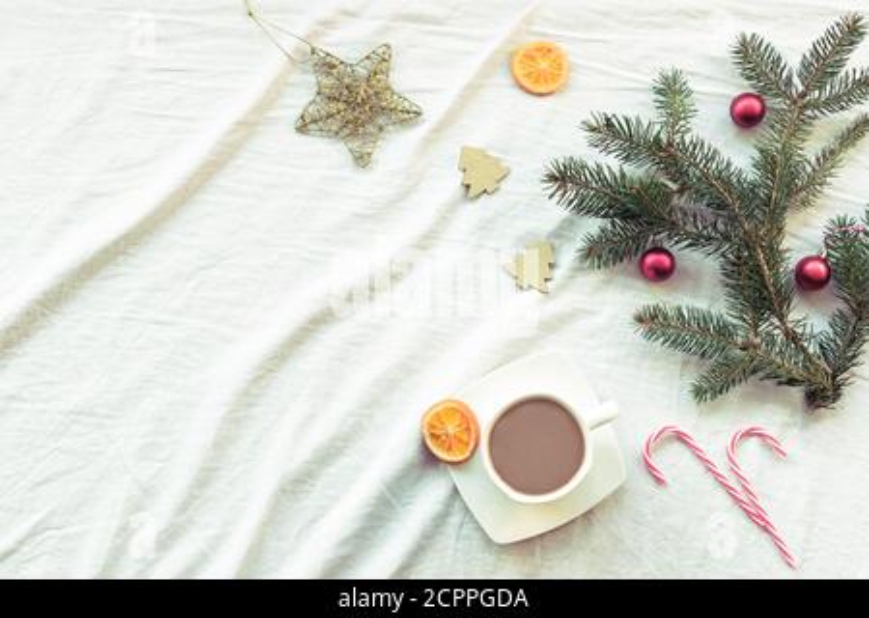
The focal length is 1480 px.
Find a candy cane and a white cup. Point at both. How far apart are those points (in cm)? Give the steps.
Candy cane: at (723, 479), depth: about 114.1 cm
White cup: at (588, 456), depth: about 109.2 cm
Offset across the image: about 11.2 cm
Depth offset = 114.1 - 109.2 = 4.9 cm
Total distance = sqrt(offset across the image^2 + depth offset^2) = sqrt(11.2^2 + 4.9^2) = 12.2 cm
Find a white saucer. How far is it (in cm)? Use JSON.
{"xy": [497, 398], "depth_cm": 113.1}
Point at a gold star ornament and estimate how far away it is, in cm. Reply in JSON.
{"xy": [356, 101], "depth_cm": 117.9}
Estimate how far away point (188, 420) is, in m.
1.147
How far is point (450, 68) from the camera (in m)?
1.195
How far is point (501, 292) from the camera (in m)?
1.170
